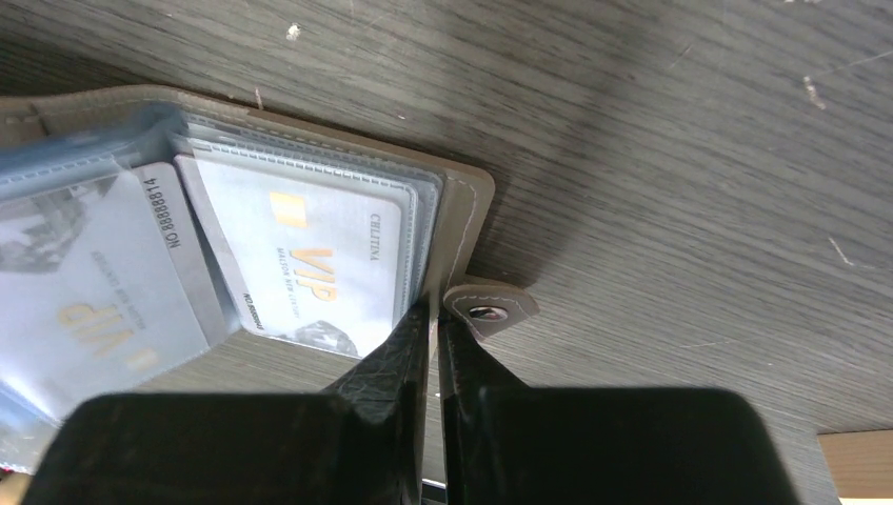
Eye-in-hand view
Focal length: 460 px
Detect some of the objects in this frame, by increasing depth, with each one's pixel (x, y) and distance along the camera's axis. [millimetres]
white VIP card: [427, 186]; 108 mm
white VIP card: [333, 178]; 108 mm
white VIP card: [165, 197]; 109 mm
white VIP card: [94, 300]; 114 mm
white VIP card: [313, 264]; 130 mm

